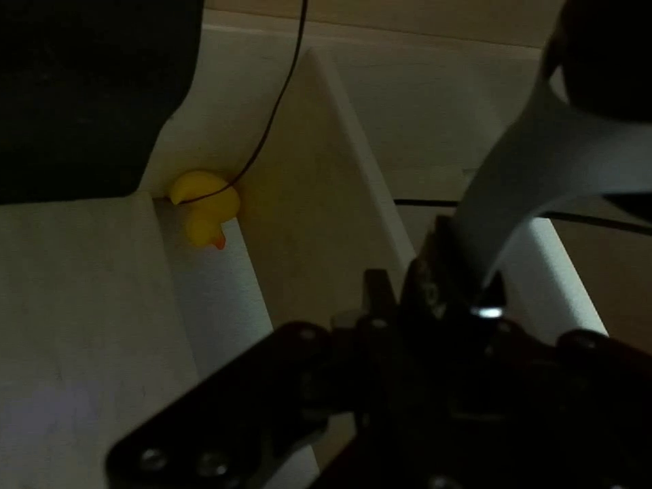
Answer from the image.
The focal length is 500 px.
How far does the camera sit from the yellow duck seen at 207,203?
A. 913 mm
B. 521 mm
B.
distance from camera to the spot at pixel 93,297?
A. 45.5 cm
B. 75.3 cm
A.
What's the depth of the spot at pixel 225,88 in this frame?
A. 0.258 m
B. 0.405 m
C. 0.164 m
B.
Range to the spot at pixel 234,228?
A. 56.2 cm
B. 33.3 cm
A.
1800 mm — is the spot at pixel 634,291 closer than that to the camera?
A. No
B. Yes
B.
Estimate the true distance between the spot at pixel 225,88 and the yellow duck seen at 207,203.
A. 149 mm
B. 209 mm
A.
